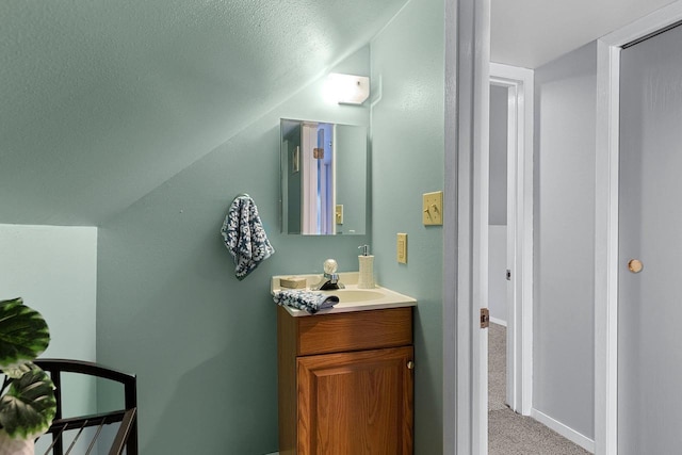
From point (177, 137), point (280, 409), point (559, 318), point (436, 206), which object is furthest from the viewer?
point (559, 318)

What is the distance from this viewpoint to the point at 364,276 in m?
1.96

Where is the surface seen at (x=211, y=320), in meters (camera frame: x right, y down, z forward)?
(-0.63, 0.45, 1.84)

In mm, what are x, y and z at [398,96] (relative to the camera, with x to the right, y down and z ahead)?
(272, -626, 1797)

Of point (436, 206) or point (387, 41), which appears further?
point (387, 41)

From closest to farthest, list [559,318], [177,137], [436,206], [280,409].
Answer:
1. [177,137]
2. [436,206]
3. [280,409]
4. [559,318]

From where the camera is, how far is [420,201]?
1600 millimetres

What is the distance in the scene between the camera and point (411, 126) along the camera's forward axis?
1.66 metres

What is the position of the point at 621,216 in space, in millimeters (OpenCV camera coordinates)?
(1412, -54, 1891)

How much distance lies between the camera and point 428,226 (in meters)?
1.54

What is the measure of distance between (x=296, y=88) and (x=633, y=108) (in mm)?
1630

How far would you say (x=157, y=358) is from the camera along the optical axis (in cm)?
176

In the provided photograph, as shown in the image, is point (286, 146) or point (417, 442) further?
point (286, 146)

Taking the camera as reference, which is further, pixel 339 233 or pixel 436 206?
pixel 339 233

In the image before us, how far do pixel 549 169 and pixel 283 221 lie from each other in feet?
5.28

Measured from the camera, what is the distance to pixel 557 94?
220 centimetres

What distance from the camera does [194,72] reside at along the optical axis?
2.42 ft

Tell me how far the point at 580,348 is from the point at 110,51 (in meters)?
2.43

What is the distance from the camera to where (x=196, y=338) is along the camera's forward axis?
1817mm

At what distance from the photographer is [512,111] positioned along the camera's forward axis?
94.4 inches

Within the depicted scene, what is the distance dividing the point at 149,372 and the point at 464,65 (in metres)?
1.86

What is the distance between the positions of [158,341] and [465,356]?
1.37 metres

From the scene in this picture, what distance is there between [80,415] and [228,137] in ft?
4.14
